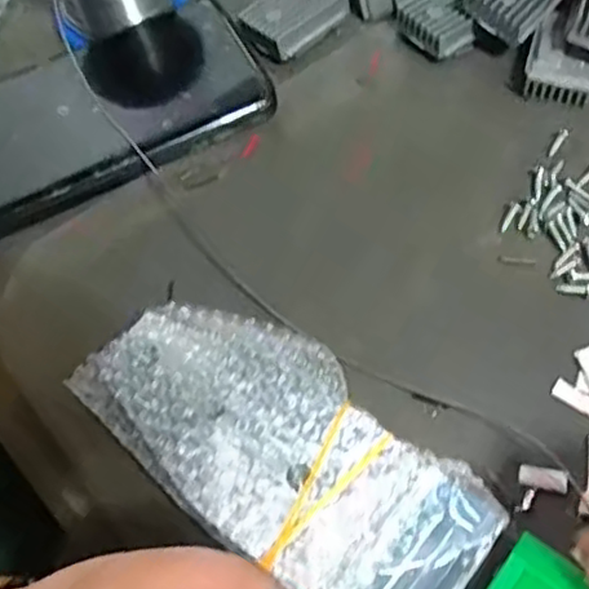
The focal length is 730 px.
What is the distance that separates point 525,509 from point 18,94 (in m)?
0.276

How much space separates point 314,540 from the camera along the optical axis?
23.0cm

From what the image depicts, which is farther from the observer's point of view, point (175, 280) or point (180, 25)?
point (180, 25)

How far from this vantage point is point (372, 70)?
348 mm

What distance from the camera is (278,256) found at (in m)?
0.307

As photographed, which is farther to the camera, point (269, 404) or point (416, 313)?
point (416, 313)

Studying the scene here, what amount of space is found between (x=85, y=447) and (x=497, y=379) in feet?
0.518

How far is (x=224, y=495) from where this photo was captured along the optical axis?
243 millimetres

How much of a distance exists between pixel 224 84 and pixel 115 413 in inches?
8.12

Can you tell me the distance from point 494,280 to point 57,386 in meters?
0.177

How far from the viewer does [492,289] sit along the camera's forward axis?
0.292 meters

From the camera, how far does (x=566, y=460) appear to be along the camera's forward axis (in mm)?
256

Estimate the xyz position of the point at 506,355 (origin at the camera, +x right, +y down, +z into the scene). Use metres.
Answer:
(0.083, 0.024, 0.278)

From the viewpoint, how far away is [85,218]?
32.0cm

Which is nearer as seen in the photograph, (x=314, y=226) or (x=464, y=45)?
(x=314, y=226)

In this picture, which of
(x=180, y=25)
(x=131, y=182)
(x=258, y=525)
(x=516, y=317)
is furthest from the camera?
(x=180, y=25)

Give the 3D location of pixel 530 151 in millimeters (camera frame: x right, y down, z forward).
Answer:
(105, -64, 319)

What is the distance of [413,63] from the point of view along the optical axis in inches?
13.75

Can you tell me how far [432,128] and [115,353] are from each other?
0.557 feet

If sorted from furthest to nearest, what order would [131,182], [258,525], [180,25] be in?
[180,25] > [131,182] > [258,525]

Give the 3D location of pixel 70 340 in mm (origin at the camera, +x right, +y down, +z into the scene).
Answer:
(-89, 18, 298)

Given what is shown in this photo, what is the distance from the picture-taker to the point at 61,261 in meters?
0.312

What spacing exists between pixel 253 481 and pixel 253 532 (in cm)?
1.7
